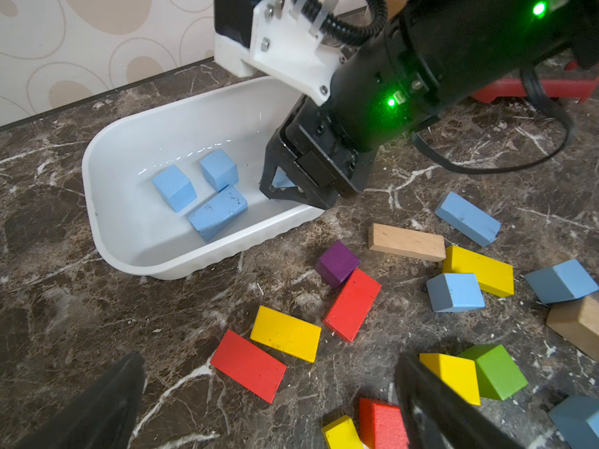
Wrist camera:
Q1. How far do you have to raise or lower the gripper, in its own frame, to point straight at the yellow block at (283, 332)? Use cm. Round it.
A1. 10 centimetres down

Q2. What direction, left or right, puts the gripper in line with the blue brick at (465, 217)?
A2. right

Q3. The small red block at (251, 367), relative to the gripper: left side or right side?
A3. left

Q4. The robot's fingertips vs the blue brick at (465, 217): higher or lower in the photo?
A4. lower

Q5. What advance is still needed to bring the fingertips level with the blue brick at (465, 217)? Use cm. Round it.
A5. 19 centimetres

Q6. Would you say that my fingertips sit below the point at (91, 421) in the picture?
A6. no

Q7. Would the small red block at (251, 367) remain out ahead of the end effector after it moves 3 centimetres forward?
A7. yes

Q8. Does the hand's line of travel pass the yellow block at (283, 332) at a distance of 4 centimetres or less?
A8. no

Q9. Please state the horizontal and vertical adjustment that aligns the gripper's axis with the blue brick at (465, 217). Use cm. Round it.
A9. 22 centimetres right and 3 centimetres down

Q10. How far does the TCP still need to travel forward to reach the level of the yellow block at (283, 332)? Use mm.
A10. 97 millimetres

